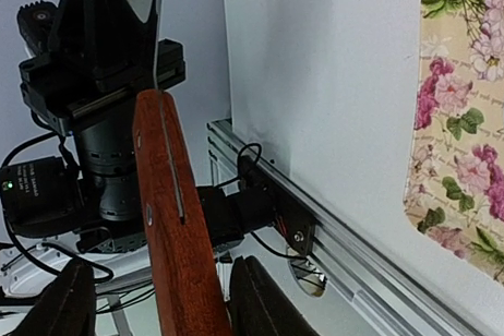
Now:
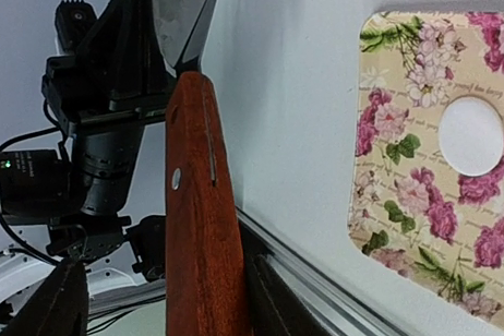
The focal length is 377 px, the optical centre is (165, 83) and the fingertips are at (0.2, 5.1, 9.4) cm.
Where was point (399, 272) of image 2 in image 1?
[455, 252]
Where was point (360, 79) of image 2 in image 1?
[421, 47]
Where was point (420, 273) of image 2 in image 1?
[477, 254]
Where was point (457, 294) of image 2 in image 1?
out of view
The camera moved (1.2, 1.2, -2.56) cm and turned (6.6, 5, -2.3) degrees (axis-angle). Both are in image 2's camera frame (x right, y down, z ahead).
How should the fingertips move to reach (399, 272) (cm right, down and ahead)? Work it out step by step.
Same point in image 1: (455, 252)
Lens distortion: too large to triangulate
Estimated depth ≈ 24.5 cm
Right of the camera ≈ 19.5 cm
Down from the camera ≈ 15.7 cm
From the fingertips = (right, down, depth) - fingertips = (19.5, 15.7, 24.5) - (0.2, 5.1, 9.4) = (19.3, 10.6, 15.1) cm
Is that point where the fingertips would close? no
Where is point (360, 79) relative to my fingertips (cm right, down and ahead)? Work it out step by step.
Same point in image 1: (421, 47)
Lens distortion: too large to triangulate
Estimated depth ≈ 28.9 cm
Right of the camera ≈ 16.4 cm
Down from the camera ≈ -0.4 cm
From the fingertips = (right, down, depth) - fingertips = (16.4, -0.4, 28.9) - (0.2, 5.1, 9.4) = (16.2, -5.5, 19.5) cm
Is that point where the fingertips would close? no
